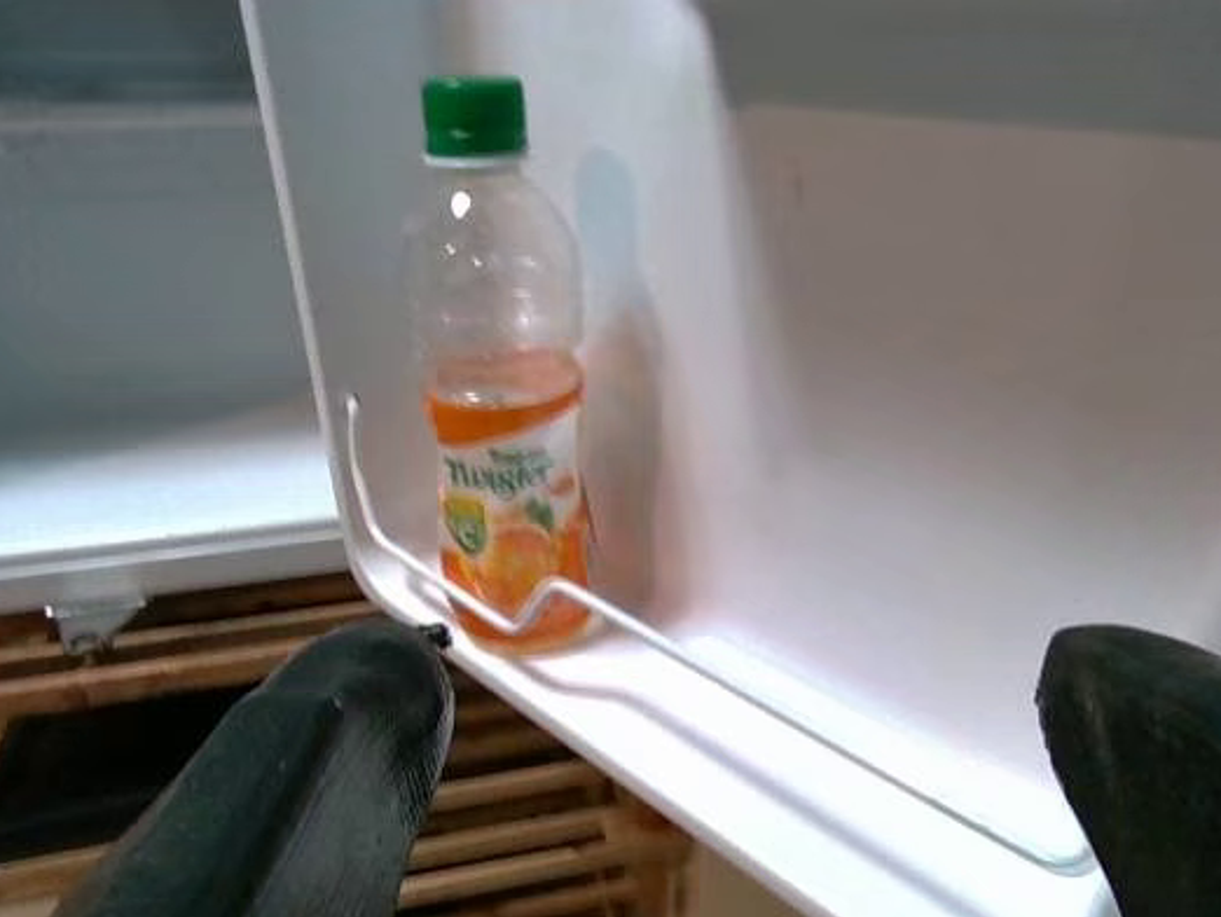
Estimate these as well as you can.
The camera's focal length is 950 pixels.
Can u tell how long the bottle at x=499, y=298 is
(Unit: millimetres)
183mm
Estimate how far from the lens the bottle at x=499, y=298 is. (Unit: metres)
0.317m
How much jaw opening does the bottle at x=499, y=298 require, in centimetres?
5.7cm
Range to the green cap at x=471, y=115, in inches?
11.3in
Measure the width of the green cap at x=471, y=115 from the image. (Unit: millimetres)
30mm
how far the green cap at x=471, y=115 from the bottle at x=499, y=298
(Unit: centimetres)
5.7cm
